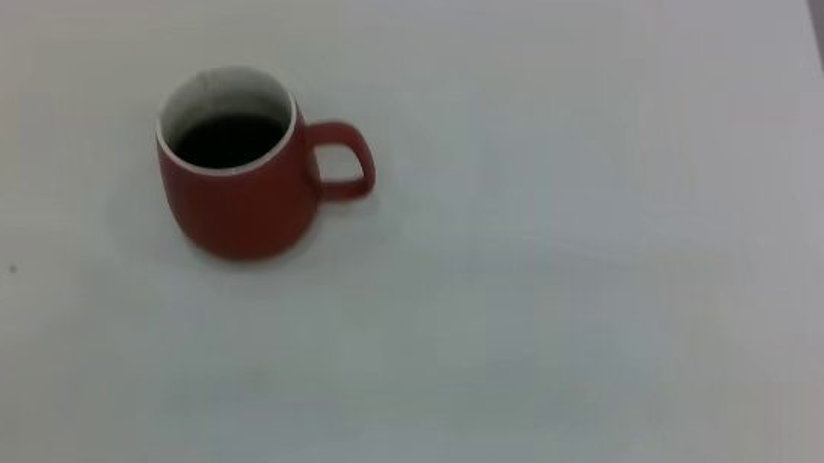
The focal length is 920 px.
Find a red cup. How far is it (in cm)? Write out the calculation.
Location: (236, 201)
Edges: (197, 74), (306, 232)
Span in the image = sqrt((306 - 197)^2 + (232 - 74)^2) = 192 px
Physical span ≈ 11.2 cm
Depth = focal length * physical span / span in the image = 920 * 11.2 / 192 = 53.7 cm
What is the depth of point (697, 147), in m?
0.610
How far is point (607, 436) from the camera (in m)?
0.520
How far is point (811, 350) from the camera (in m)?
0.540
